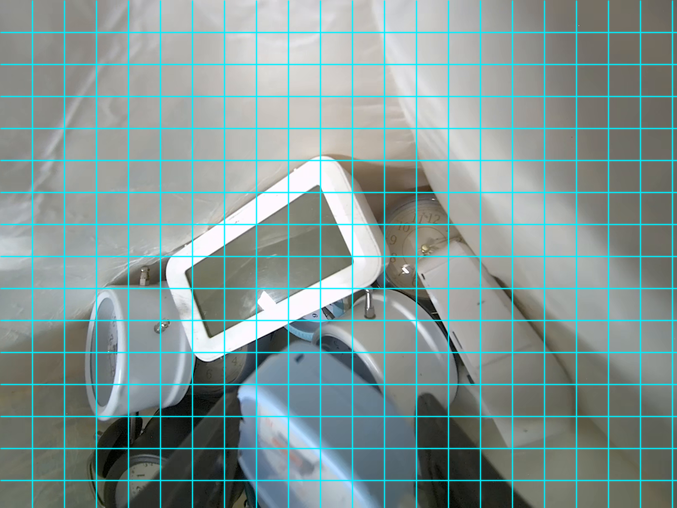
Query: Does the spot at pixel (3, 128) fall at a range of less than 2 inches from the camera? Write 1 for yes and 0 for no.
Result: 0
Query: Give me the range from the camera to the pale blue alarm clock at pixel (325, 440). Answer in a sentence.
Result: The camera depth at the pale blue alarm clock at pixel (325, 440) is 3.7 inches.
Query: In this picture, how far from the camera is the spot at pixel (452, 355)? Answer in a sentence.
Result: The camera is separated from the spot at pixel (452, 355) by 6.3 inches.
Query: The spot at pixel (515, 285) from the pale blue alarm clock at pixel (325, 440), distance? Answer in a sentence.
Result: The vector from the spot at pixel (515, 285) to the pale blue alarm clock at pixel (325, 440) has a length of 3.5 inches.
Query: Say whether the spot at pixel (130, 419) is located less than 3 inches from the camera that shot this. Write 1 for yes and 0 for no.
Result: 0
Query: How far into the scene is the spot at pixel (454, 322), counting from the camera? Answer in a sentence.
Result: The camera sees the spot at pixel (454, 322) at a depth of 5.3 inches.
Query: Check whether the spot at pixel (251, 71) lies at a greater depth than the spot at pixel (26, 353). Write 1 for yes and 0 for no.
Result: 0
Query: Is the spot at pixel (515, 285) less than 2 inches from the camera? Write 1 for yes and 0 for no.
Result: 0
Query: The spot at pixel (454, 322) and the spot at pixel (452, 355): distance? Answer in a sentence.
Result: distance from the spot at pixel (454, 322) to the spot at pixel (452, 355) is roughly 1.4 inches
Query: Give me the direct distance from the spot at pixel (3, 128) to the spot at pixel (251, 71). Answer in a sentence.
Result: The spot at pixel (3, 128) and the spot at pixel (251, 71) sit about 2.4 inches from each other.
